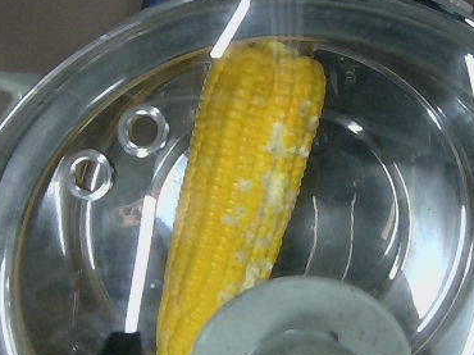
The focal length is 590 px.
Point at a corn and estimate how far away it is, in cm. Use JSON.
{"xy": [263, 96], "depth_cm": 23.3}
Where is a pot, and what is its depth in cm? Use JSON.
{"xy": [456, 201], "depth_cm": 28.7}
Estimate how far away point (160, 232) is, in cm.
30.0
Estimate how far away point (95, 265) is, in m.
0.286
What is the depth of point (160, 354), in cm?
27.3
